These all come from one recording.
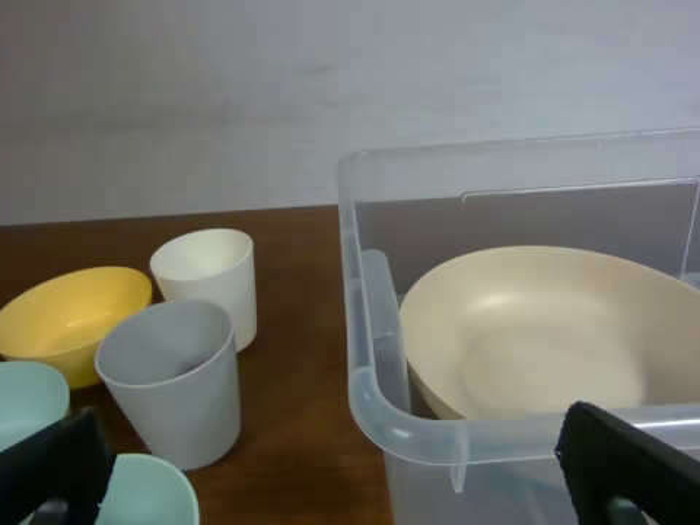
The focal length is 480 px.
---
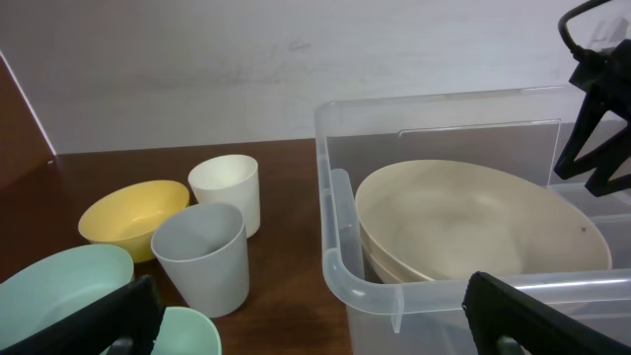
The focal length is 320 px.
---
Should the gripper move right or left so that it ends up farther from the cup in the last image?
right

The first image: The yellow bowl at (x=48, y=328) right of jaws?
no

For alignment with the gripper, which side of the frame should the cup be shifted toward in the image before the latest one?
right

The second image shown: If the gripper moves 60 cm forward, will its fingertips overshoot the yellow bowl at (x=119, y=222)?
yes

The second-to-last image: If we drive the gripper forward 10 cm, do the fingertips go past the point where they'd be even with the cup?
no

